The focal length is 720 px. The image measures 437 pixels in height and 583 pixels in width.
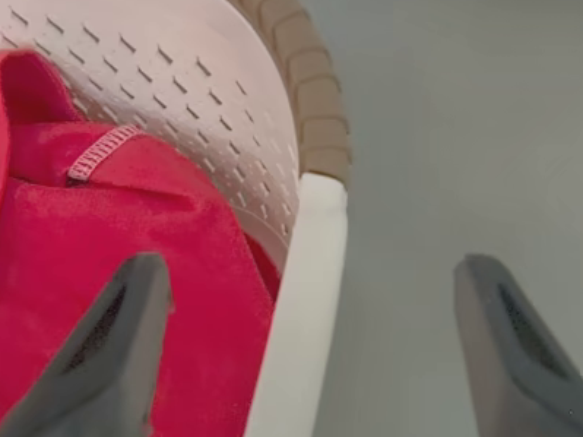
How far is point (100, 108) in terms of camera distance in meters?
0.23

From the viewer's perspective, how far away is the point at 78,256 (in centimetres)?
21.1

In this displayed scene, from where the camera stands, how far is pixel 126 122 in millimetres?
227

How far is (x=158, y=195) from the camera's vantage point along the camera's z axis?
213 millimetres

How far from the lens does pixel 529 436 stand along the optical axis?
78 millimetres
